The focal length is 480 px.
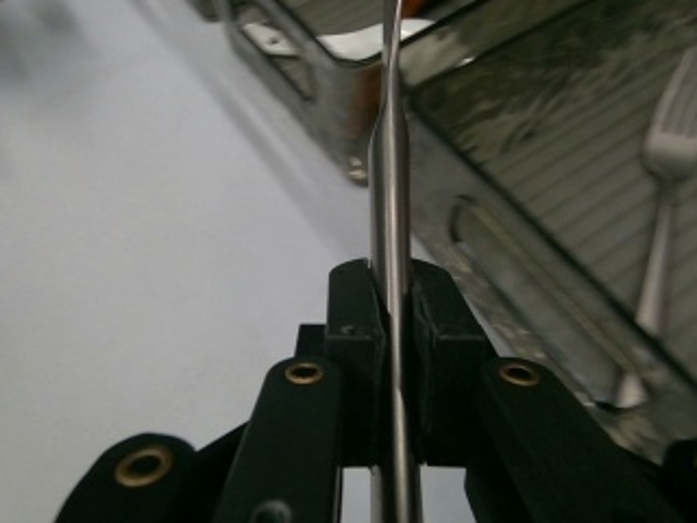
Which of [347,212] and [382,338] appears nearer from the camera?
[382,338]

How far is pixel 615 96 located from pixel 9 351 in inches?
12.85

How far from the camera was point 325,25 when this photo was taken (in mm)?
302

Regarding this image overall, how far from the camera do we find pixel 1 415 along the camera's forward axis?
0.200m

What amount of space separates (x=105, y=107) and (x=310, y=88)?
14.7 centimetres

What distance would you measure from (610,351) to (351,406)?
0.091 meters

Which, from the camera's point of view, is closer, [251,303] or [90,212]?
[251,303]

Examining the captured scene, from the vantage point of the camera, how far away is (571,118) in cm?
24.8

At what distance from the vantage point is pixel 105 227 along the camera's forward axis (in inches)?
9.55

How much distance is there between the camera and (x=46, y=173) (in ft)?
0.865

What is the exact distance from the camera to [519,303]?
0.544ft

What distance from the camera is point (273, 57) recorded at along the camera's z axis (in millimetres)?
242

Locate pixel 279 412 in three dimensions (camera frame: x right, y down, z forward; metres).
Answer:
(-0.009, 0.020, 0.061)

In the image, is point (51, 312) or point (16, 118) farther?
point (16, 118)

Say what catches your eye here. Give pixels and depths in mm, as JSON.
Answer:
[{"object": "metal utensil", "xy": [388, 164], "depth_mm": 96}, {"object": "fork", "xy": [671, 164], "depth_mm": 228}]

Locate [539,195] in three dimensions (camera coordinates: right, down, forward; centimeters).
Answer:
(9.1, -3.2, 22.9)

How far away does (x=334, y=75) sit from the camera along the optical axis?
0.603 feet

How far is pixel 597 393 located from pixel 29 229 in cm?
27.2
